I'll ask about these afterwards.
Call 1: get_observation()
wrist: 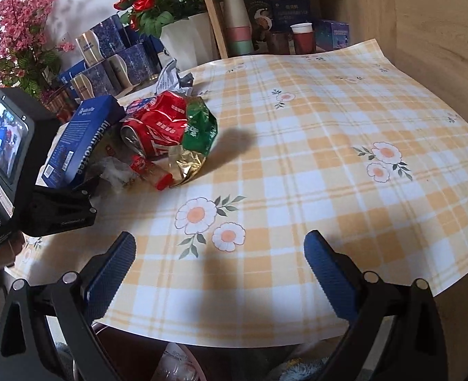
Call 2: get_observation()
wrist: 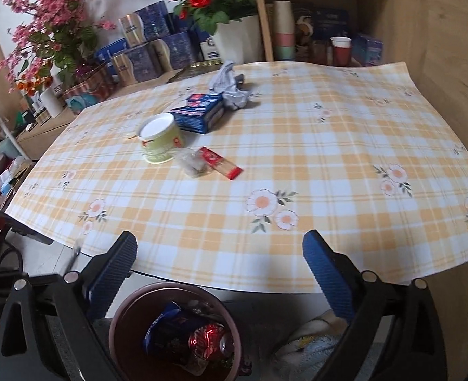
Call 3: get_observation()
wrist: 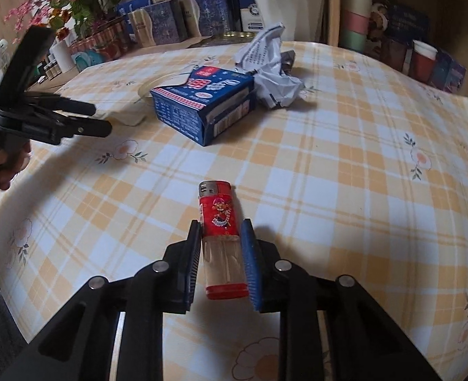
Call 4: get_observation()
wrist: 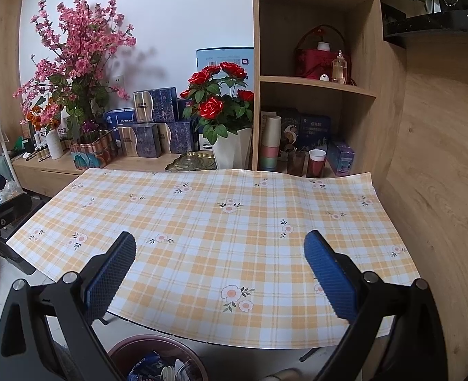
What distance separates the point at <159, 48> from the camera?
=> 867 millimetres from the camera.
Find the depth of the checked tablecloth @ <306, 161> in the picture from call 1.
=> Somewhere near 203 millimetres.
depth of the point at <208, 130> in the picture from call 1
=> 198 millimetres.
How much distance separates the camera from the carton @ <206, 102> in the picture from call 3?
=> 167 millimetres.
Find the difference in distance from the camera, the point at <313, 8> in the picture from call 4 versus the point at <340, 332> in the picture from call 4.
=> Around 339 millimetres, I think.
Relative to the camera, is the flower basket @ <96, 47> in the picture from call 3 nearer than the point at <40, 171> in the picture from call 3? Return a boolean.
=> False
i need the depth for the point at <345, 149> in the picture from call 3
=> I'd estimate 175 millimetres.
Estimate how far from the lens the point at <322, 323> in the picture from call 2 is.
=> It's about 456 millimetres away.
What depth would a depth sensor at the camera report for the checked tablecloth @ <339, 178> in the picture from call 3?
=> It's about 157 millimetres away.
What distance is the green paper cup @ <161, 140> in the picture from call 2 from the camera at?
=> The depth is 316 millimetres.
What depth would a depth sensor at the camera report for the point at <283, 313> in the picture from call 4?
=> Around 337 millimetres.
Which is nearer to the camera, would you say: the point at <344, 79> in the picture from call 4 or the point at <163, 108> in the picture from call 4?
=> It's the point at <344, 79> in the picture from call 4.
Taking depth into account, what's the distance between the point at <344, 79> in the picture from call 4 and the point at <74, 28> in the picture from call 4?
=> Approximately 1301 millimetres.
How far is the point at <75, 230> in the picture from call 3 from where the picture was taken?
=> 147 millimetres or so.
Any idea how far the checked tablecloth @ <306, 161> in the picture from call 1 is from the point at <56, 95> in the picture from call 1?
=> Looks like 993 millimetres.
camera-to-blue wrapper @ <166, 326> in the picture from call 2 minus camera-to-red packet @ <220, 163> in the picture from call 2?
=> Roughly 70 millimetres.
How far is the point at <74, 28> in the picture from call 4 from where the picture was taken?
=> I'd say 593 millimetres.
